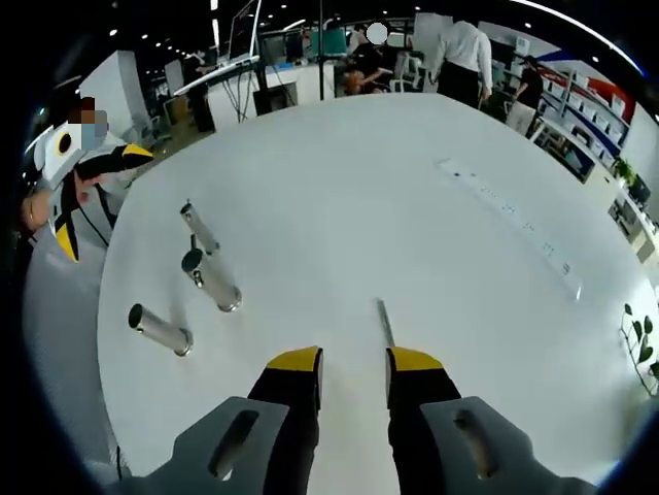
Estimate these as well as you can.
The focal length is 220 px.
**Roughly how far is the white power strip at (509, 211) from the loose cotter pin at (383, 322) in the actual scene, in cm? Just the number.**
24.6

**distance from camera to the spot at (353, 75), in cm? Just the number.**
157.4

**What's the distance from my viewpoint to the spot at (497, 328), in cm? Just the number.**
15.0

